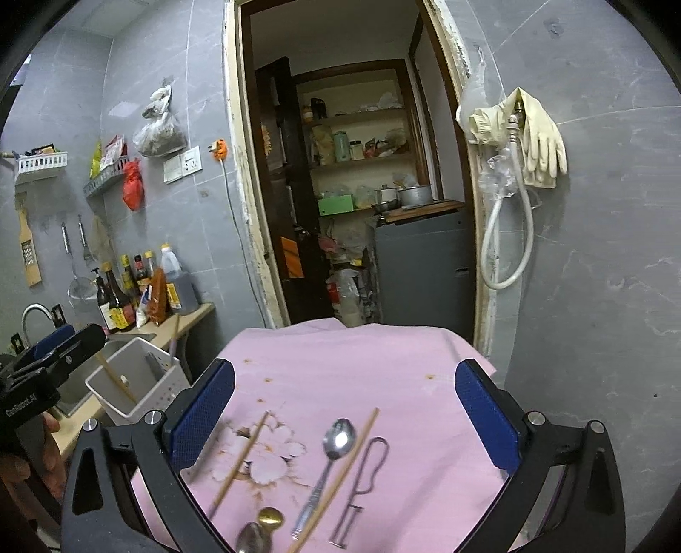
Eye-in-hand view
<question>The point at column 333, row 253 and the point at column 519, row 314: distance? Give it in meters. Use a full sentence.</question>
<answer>The real-world distance between the point at column 333, row 253 and the point at column 519, row 314 is approximately 1.455 meters.</answer>
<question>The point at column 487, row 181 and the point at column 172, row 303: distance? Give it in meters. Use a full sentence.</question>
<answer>The real-world distance between the point at column 487, row 181 and the point at column 172, row 303 is approximately 1.042 meters.</answer>
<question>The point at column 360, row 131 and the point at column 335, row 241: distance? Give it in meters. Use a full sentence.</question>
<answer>The real-world distance between the point at column 360, row 131 and the point at column 335, row 241 is approximately 0.936 meters.</answer>
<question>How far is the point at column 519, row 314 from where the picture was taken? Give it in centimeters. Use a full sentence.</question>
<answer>Seen from the camera, the point at column 519, row 314 lies at a depth of 73.9 centimeters.</answer>
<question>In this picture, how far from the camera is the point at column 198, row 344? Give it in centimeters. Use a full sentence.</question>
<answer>Looking through the camera, the point at column 198, row 344 is about 93.9 centimeters away.</answer>
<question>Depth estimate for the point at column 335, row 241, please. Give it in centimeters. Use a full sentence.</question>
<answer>The point at column 335, row 241 sits 209.6 centimeters from the camera.</answer>
